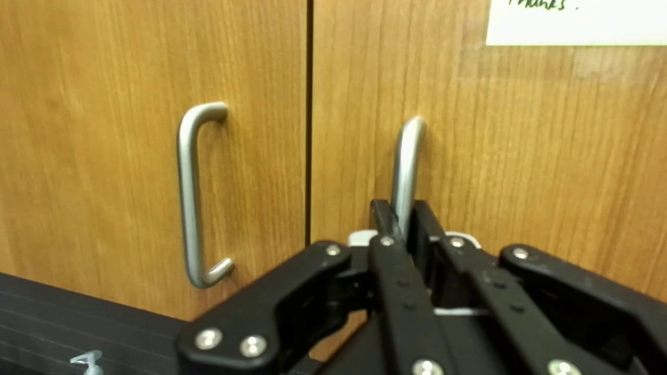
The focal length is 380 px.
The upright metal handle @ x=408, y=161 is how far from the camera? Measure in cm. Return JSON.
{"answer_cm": 14.4}
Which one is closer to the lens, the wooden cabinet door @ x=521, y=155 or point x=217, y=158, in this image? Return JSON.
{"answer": "wooden cabinet door @ x=521, y=155"}
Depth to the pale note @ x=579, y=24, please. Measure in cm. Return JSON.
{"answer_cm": 14.0}
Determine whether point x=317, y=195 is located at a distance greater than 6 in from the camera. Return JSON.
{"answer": true}
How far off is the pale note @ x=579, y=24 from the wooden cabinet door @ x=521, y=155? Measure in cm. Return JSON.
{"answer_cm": 5.2}
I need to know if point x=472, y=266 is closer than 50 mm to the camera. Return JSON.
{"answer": false}
